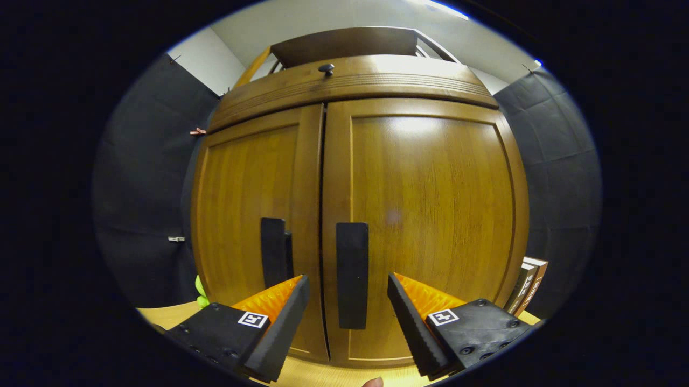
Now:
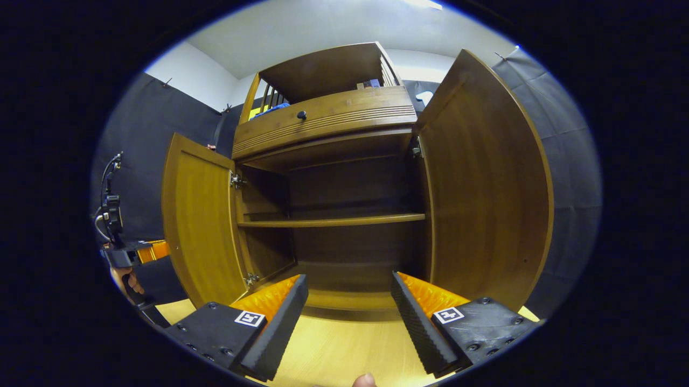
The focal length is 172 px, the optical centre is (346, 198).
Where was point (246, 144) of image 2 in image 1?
[231, 111]
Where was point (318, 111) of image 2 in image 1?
[348, 68]
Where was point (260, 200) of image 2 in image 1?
hidden
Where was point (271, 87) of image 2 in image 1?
[281, 64]
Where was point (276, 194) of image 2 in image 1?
hidden
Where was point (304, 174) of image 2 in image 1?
hidden
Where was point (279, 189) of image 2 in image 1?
hidden
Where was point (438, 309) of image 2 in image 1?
on the gripper
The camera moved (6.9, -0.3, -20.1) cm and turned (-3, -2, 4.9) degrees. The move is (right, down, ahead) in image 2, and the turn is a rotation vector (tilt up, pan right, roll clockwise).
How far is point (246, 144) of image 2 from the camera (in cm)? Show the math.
Same point in image 1: (231, 111)
Lens distortion: too large to triangulate
Depth by eye ≈ 45.3 cm
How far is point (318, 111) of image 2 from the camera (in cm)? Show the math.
Same point in image 1: (348, 68)
Lens distortion: too large to triangulate
Depth by eye ≈ 40.8 cm
